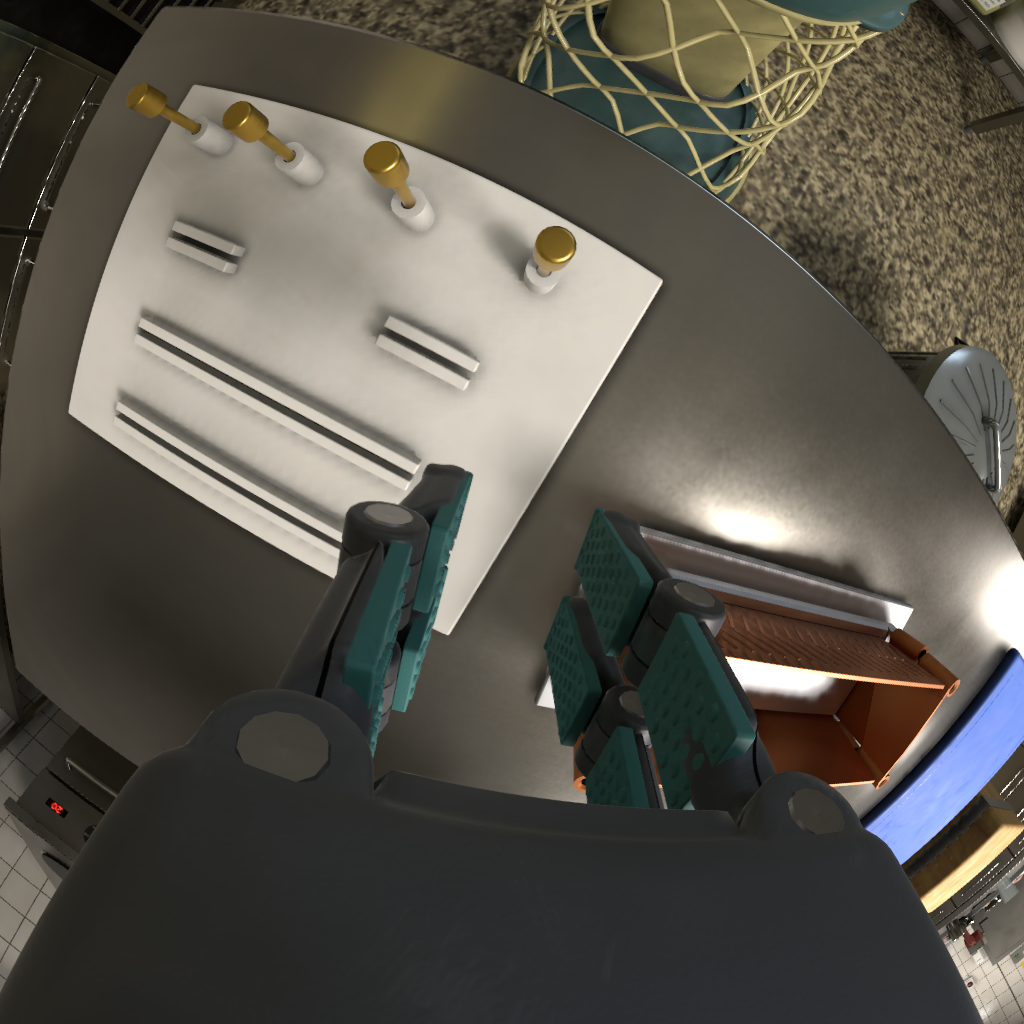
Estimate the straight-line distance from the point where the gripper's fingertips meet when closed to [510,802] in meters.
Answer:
0.088

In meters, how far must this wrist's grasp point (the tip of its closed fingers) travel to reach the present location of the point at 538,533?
0.150

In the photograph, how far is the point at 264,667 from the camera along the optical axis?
1.019ft

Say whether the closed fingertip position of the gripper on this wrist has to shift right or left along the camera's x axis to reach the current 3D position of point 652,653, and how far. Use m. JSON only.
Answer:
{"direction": "right", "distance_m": 0.028}

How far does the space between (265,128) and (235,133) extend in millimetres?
14

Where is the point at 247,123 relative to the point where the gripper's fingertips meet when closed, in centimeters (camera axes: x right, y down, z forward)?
(-10.2, -17.2, -0.5)

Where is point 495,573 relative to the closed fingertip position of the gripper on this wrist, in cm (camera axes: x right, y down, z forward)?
(-1.0, 1.5, 15.8)

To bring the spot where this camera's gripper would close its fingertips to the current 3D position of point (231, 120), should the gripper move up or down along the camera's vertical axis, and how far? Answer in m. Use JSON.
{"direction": "up", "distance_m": 0.173}

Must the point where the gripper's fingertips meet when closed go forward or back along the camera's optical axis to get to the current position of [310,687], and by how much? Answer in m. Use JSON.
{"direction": "back", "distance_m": 0.079}

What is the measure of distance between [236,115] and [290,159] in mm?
54

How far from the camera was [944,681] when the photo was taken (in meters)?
0.223

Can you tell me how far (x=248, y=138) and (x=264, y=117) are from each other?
1.1 centimetres

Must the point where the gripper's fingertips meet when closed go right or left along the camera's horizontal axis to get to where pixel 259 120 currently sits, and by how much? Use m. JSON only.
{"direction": "left", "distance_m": 0.100}

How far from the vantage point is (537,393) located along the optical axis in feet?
0.788

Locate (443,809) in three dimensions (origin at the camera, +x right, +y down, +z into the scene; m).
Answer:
(-0.006, 0.026, 0.036)

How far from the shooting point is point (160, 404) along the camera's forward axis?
0.773ft

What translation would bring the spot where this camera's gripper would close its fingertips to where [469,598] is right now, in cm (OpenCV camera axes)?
(-2.5, 2.9, 15.2)

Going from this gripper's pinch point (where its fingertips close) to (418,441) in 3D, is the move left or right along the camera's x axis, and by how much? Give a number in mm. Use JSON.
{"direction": "left", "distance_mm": 49}

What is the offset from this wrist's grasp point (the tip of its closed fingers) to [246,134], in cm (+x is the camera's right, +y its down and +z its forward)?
(-10.5, -17.2, 0.1)

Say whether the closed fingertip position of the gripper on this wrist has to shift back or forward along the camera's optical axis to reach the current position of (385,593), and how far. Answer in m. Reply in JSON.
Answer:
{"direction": "back", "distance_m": 0.064}
